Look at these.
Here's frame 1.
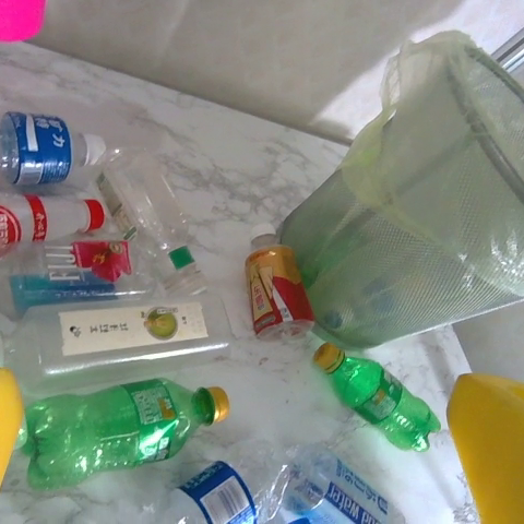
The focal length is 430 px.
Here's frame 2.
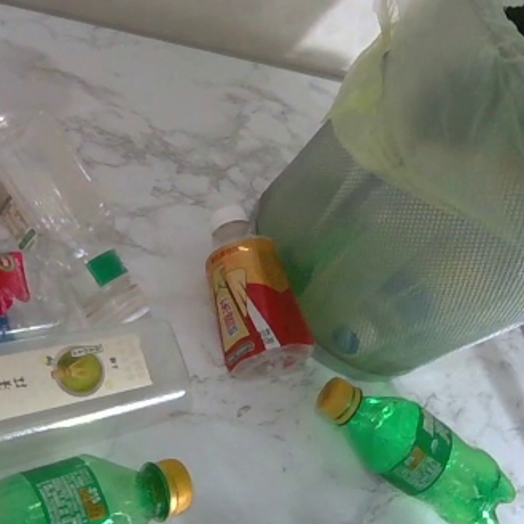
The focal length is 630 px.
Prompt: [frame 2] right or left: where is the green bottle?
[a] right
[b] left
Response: [a] right

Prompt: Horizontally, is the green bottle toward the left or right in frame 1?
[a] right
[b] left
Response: [a] right

